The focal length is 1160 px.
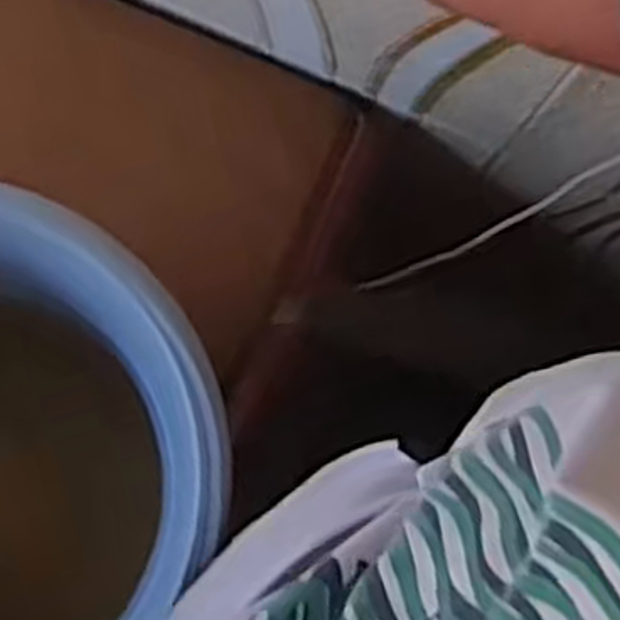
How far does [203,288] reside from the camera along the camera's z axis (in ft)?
3.115

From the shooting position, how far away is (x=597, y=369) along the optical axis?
1.370 ft

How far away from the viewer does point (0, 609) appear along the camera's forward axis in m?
0.867

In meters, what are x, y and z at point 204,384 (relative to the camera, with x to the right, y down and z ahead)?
(-0.060, 0.043, 0.660)

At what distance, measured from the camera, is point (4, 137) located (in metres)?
0.914

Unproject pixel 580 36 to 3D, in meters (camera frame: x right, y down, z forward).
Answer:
(0.106, -0.108, 0.482)

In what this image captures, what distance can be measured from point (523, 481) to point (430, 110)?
1.807 feet

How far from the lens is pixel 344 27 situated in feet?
2.782

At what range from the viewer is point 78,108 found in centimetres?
92.0

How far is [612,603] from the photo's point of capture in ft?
1.006

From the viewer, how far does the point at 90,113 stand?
92.1 centimetres

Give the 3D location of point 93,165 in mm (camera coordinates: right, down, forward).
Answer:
(-175, -116, 929)

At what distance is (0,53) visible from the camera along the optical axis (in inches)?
35.34
